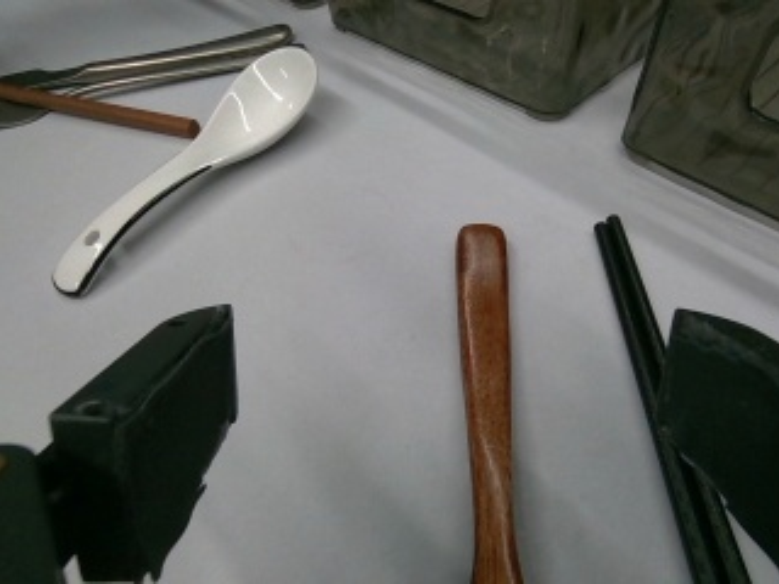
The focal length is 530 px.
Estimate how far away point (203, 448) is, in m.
0.077
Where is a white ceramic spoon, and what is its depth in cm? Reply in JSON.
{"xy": [266, 98], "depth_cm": 21.8}
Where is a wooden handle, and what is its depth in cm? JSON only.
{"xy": [483, 273], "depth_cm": 16.0}
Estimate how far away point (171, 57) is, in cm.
26.8
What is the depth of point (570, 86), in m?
0.205
